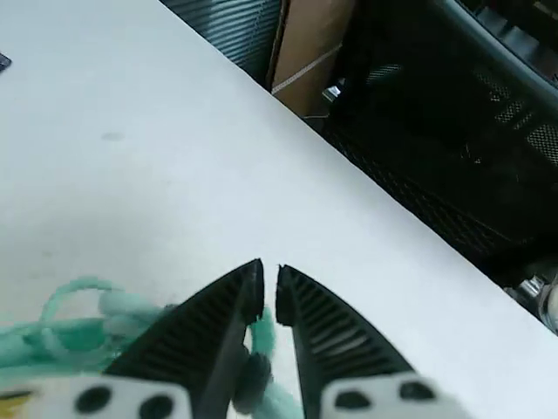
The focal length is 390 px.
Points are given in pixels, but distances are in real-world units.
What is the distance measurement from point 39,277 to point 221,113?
0.260 m

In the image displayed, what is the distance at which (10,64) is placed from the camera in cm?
41.3

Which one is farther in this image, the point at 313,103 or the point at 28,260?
the point at 313,103

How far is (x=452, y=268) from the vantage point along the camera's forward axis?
1.473ft

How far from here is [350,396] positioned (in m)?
0.077

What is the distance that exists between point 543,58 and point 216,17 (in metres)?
0.852

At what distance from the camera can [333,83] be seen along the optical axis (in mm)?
1582

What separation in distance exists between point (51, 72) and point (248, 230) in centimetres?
27.7

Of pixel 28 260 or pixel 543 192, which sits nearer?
pixel 28 260

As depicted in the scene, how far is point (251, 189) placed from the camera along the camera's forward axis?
1.386 feet

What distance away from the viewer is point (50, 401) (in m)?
0.072

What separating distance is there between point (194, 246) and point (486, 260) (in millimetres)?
513

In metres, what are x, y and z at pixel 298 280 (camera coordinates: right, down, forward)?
(0.004, 0.023, 0.127)

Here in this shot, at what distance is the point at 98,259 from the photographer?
334mm

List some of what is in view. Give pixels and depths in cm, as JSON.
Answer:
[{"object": "cardboard box", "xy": [301, 52], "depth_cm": 121.4}]

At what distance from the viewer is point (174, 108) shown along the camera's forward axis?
0.453m

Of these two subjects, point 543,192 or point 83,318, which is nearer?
point 83,318

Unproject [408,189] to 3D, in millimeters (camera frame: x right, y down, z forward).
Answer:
(197, -33, 641)
